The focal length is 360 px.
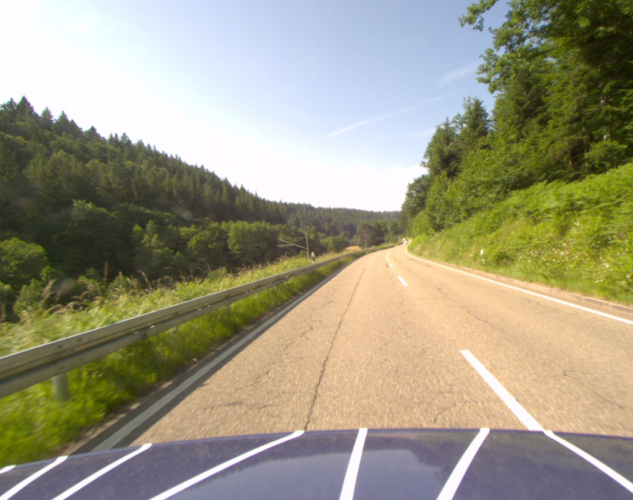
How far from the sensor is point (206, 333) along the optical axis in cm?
653

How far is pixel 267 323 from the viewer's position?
27.3ft

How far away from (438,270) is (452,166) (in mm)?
38365

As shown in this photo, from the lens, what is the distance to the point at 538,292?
10.1 meters

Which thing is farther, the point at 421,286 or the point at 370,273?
the point at 370,273

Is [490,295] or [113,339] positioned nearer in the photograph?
[113,339]

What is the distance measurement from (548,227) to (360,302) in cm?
785

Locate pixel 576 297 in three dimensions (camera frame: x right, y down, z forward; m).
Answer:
(6.73, 1.23, 8.45)

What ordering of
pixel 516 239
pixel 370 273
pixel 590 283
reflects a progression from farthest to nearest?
pixel 370 273, pixel 516 239, pixel 590 283

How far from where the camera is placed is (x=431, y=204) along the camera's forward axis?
4731 cm

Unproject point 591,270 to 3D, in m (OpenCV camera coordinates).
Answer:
(7.92, 0.59, 9.36)

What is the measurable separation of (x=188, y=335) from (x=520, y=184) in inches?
1022

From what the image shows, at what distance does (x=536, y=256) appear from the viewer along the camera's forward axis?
12.5 metres

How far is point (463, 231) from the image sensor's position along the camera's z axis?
1042 inches

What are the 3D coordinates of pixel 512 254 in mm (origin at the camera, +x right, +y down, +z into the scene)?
(8586, 208, 14674)

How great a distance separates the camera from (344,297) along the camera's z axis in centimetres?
1173

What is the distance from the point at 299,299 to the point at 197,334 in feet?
18.5

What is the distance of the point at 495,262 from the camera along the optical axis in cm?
1536

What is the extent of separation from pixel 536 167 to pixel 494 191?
4843 mm

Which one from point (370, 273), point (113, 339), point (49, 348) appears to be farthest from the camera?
point (370, 273)

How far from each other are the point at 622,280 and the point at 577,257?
77.9 inches

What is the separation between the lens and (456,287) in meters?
12.2

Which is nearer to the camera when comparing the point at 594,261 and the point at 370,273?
the point at 594,261
